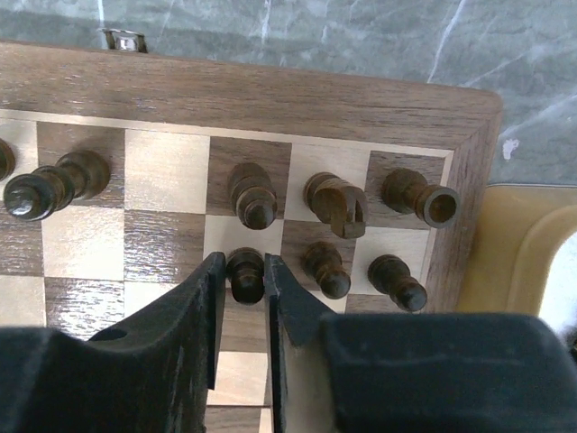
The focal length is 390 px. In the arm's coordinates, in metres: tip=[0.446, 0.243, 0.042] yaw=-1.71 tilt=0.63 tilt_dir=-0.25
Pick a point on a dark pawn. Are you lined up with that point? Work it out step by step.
Dark pawn: pixel (41, 191)
Spot straight below the gripper: (245, 263)
Gap right in the picture ≈ -0.053 m
Gap up in the picture ≈ 0.036 m
Picture right, in the arm's axes = (cos(yaw), sin(yaw)) = (cos(-1.71), sin(-1.71)) = (-0.139, -0.990)
Picture up, in the arm's axes = (-sin(yaw), cos(yaw)) = (0.990, -0.139)
Move = gap right × picture right + gap up × picture up = -0.053 × (-0.139, -0.990) + 0.036 × (0.990, -0.139) = (0.043, 0.047) m
Target = tip + move = (0.446, 0.243) + (0.043, 0.047) = (0.489, 0.290) m
Distance to move = √(0.043² + 0.047²) = 0.064 m
Lined up (within 0.02 m)? 0.064 ≥ 0.02, so no
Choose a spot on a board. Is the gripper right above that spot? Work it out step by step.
Board: pixel (180, 117)
Spot straight below the gripper: (245, 263)
Gap right in the picture ≈ -0.022 m
Gap up in the picture ≈ 0.055 m
Picture right, in the arm's axes = (cos(yaw), sin(yaw)) = (cos(-1.71), sin(-1.71)) = (-0.139, -0.990)
Picture up, in the arm's axes = (-sin(yaw), cos(yaw)) = (0.990, -0.139)
Move = gap right × picture right + gap up × picture up = -0.022 × (-0.139, -0.990) + 0.055 × (0.990, -0.139) = (0.058, 0.014) m
Target = tip + move = (0.446, 0.243) + (0.058, 0.014) = (0.504, 0.257) m
Distance to move = √(0.058² + 0.014²) = 0.060 m
Lined up (within 0.02 m)? 0.060 ≥ 0.02, so no
